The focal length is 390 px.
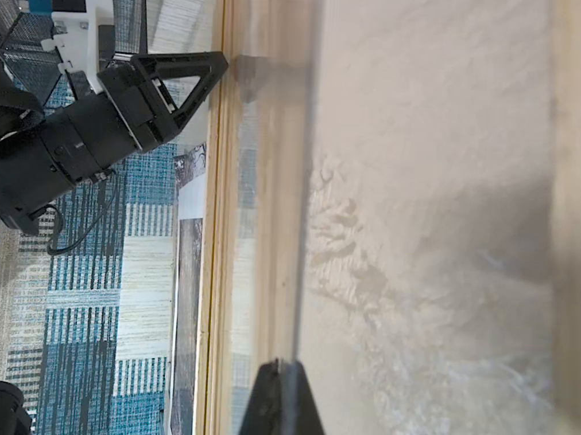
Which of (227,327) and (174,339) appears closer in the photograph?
(227,327)

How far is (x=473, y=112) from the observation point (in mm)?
102

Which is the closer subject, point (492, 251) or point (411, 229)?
point (492, 251)

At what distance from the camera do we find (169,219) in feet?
3.048

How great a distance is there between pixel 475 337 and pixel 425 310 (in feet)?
0.059

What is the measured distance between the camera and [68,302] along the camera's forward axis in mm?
849

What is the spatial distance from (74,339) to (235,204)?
719mm

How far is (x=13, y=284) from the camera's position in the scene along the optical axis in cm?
80.9

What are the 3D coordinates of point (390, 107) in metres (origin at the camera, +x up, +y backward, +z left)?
(0.037, -0.134, -0.035)

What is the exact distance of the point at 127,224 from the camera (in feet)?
2.928

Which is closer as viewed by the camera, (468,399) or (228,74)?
(468,399)

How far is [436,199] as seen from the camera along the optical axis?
0.379ft

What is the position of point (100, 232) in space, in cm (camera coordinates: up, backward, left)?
(-2.8, -87.1, 42.9)

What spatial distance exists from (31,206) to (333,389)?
259 mm

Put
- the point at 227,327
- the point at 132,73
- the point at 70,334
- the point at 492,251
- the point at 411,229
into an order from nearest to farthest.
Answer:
the point at 492,251 < the point at 411,229 < the point at 132,73 < the point at 227,327 < the point at 70,334

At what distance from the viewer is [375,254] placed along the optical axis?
5.65 inches

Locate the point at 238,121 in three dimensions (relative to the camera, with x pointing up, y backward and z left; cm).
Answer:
(7.8, -32.2, 4.5)

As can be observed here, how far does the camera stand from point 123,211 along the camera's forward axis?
2.918 feet

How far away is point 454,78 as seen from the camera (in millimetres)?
107

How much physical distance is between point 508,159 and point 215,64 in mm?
293

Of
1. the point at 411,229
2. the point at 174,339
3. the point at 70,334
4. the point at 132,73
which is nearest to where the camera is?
the point at 411,229

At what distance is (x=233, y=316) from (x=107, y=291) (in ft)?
2.176

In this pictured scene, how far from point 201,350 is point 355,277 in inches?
9.64
